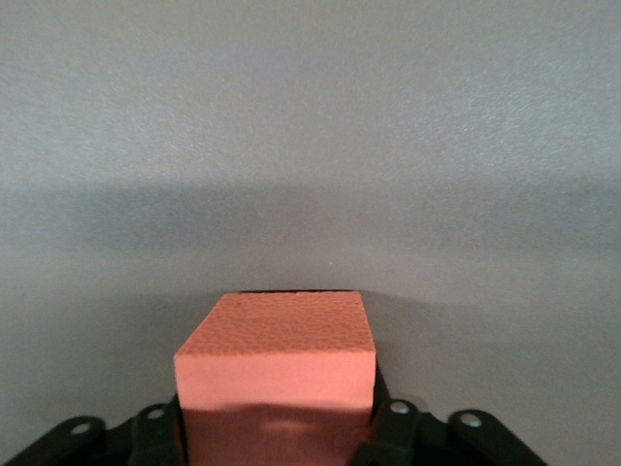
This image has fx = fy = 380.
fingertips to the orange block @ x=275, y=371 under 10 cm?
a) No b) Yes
b
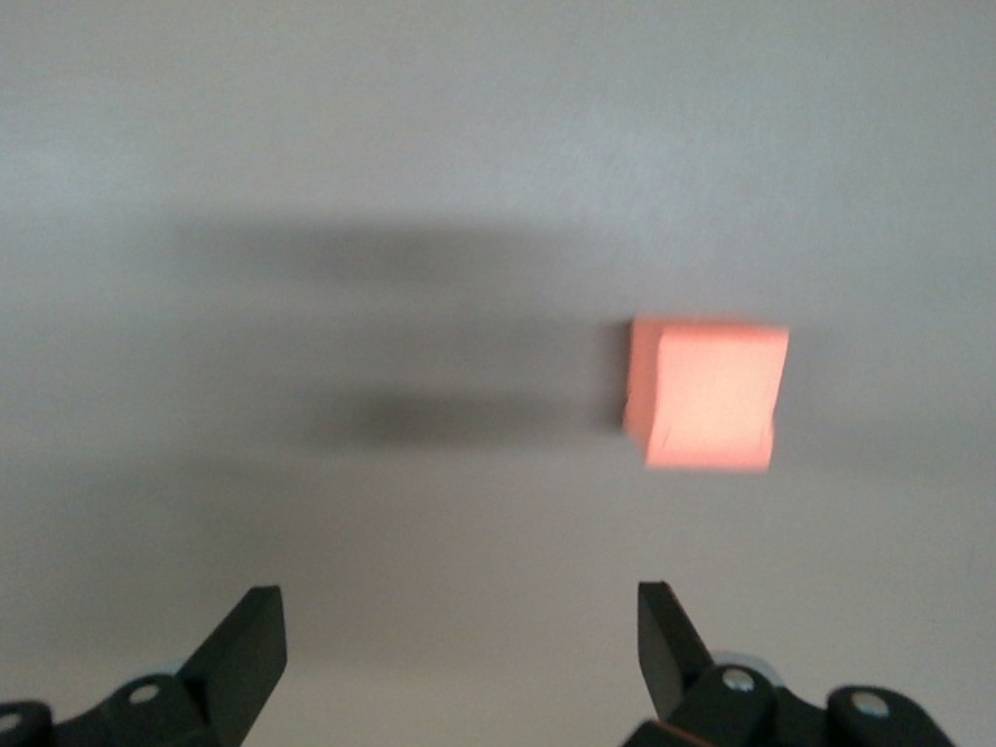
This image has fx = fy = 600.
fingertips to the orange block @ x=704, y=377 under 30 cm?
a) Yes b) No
a
